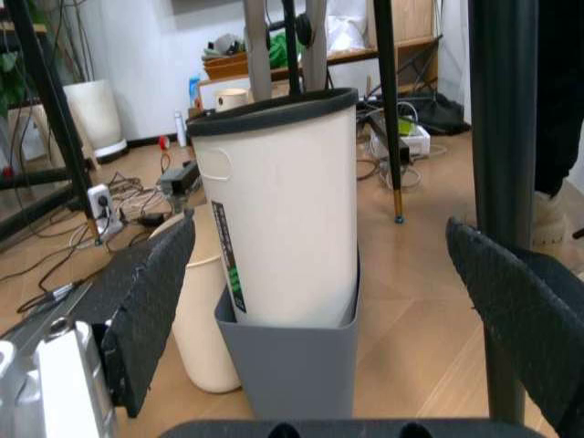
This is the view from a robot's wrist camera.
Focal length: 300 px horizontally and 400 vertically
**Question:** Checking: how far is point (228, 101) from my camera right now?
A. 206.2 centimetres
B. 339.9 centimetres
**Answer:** A

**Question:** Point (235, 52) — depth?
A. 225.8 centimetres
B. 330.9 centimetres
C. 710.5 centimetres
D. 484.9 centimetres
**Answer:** A

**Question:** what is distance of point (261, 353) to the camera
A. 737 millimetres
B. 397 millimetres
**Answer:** B

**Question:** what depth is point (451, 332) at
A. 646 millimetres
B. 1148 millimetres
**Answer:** A

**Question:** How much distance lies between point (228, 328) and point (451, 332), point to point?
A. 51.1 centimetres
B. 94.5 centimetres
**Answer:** A

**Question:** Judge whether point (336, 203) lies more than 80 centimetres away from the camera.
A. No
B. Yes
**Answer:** A

